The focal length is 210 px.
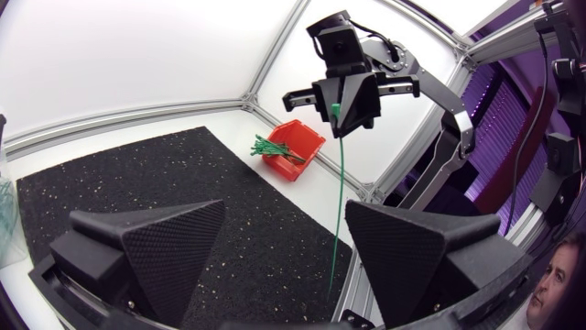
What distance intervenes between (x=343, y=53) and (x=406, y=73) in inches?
5.05

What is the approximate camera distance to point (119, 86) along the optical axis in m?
0.396

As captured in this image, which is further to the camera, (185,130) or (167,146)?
(185,130)

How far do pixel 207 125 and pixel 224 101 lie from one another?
186 millimetres

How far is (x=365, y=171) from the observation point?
840mm

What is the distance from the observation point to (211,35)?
0.561 m

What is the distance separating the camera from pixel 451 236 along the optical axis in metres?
0.032

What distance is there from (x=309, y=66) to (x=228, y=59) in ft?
1.119

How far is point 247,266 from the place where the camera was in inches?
13.17

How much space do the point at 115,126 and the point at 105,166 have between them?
0.157 metres

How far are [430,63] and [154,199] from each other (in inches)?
38.47

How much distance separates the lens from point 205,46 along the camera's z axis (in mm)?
574

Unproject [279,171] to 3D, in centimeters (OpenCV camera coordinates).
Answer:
(-1.5, 7.1, 65.9)

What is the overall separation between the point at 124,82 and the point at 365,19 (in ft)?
2.877

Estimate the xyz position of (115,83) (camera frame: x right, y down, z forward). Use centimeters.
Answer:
(-43.0, -16.8, 38.1)

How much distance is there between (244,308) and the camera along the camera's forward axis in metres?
0.261

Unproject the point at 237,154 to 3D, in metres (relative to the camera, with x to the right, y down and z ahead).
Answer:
(-0.145, 0.015, 0.635)

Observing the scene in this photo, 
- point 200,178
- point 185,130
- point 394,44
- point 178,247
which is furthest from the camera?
point 185,130

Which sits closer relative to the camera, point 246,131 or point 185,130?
point 185,130

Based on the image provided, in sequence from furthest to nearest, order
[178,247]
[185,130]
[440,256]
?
[185,130]
[178,247]
[440,256]

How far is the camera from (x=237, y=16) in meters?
0.587

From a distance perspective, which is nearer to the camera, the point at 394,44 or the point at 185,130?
the point at 394,44

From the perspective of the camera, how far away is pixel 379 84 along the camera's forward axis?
203 mm
